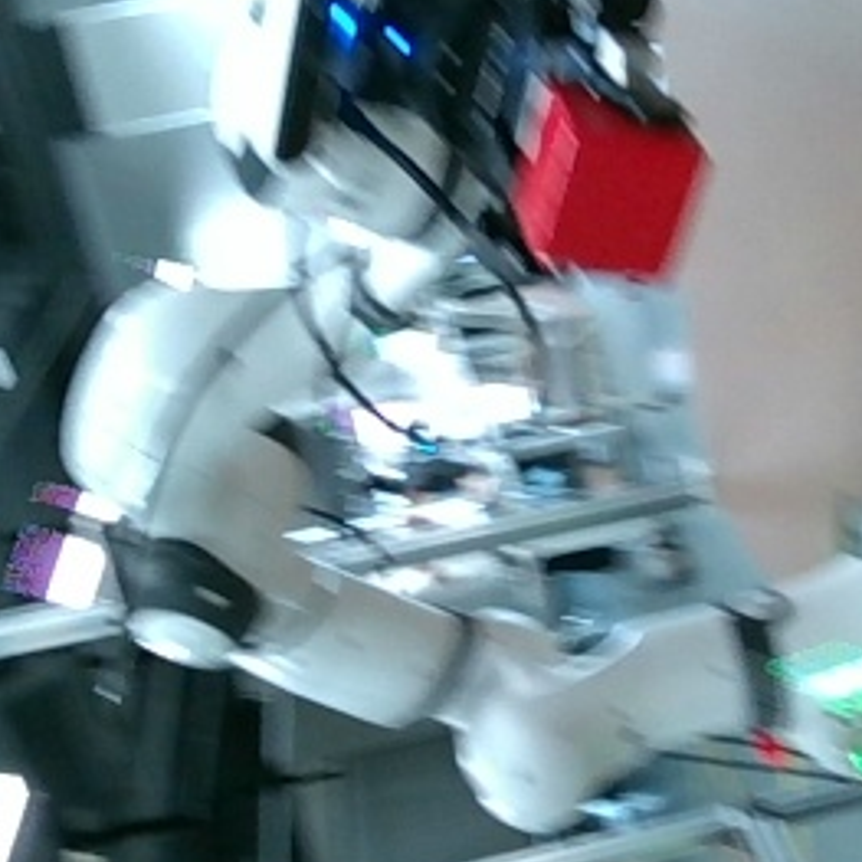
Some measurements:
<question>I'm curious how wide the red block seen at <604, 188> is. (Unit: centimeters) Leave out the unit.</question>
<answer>6.0</answer>
